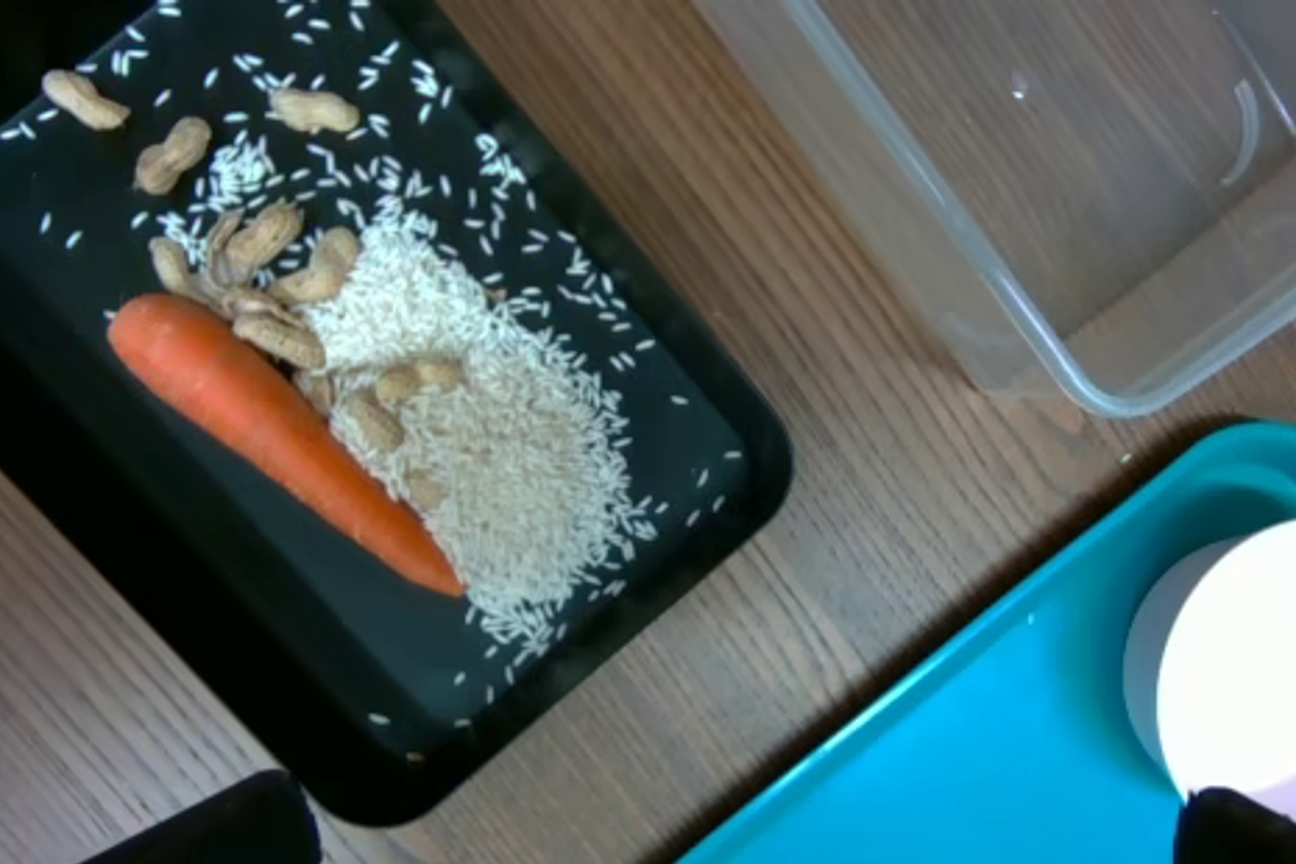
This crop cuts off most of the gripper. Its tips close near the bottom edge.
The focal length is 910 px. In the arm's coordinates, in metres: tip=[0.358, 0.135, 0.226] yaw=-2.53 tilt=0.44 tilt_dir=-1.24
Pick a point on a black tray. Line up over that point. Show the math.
Black tray: pixel (20, 307)
Spot straight below the gripper: (661, 576)
Error right in the picture ~ -0.212 m
Error up in the picture ~ 0.088 m
Picture right, in the arm's axes = (cos(yaw), sin(yaw)) = (cos(-2.53), sin(-2.53)) = (-0.819, -0.574)
Picture up, in the arm's axes = (-sin(yaw), cos(yaw)) = (0.574, -0.819)
Move = error right * picture right + error up * picture up = -0.212 * (-0.819, -0.574) + 0.088 * (0.574, -0.819) = (0.224, 0.050) m
Goal = tip + move = (0.358, 0.135) + (0.224, 0.050) = (0.582, 0.185) m
Length of the move = sqrt(0.224**2 + 0.050**2) = 0.230 m
Already lined up (within 0.02 m)? 0.230 >= 0.02, so no
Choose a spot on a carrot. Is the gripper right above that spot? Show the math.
Carrot: pixel (274, 433)
Spot straight below the gripper: (661, 576)
Error right in the picture ~ -0.124 m
Error up in the picture ~ 0.048 m
Picture right, in the arm's axes = (cos(yaw), sin(yaw)) = (cos(-2.53), sin(-2.53)) = (-0.819, -0.574)
Picture up, in the arm's axes = (-sin(yaw), cos(yaw)) = (0.574, -0.819)
Move = error right * picture right + error up * picture up = -0.124 * (-0.819, -0.574) + 0.048 * (0.574, -0.819) = (0.129, 0.032) m
Goal = tip + move = (0.358, 0.135) + (0.129, 0.032) = (0.487, 0.167) m
Length of the move = sqrt(0.129**2 + 0.032**2) = 0.133 m
Lined up (within 0.02 m)? 0.133 >= 0.02, so no
